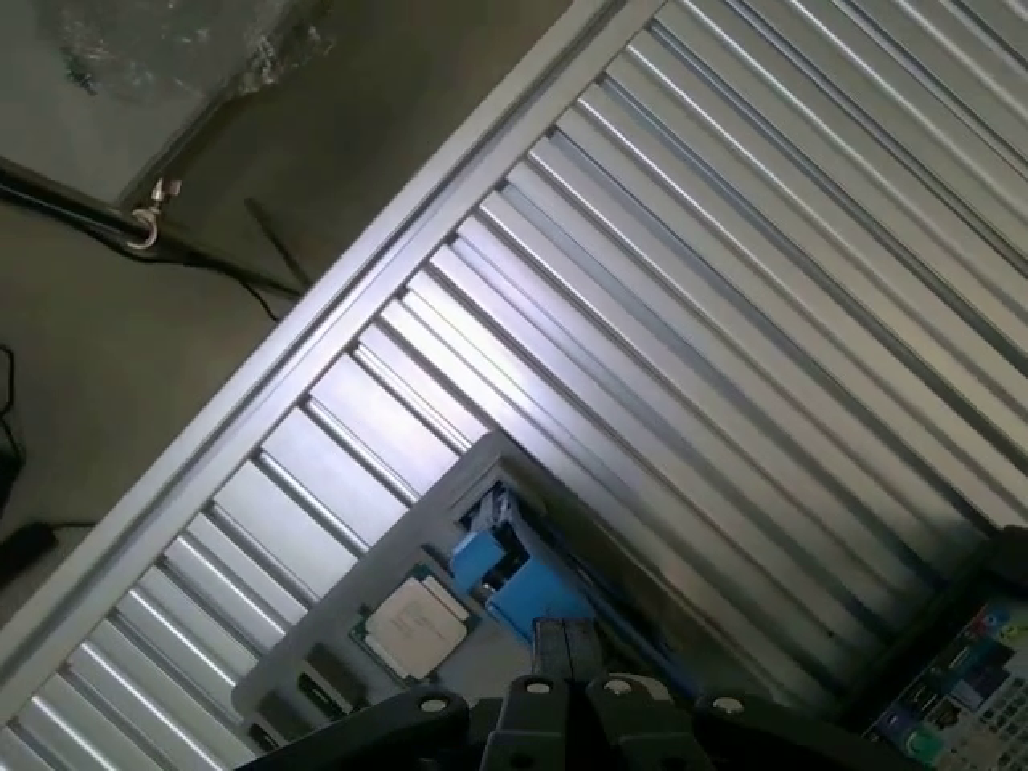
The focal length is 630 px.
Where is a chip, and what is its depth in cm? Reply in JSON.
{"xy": [412, 627], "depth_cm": 31.8}
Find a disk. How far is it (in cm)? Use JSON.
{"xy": [543, 593], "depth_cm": 18.1}
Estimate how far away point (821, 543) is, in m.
0.338
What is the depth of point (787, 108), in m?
0.341
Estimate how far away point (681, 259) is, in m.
0.341
